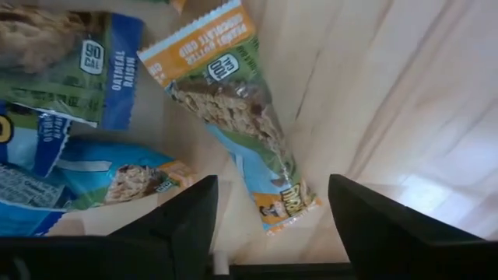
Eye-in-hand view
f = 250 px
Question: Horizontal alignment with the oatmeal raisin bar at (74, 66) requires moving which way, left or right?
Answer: Left, I think.

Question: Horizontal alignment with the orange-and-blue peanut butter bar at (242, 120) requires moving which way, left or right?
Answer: Left, I think.

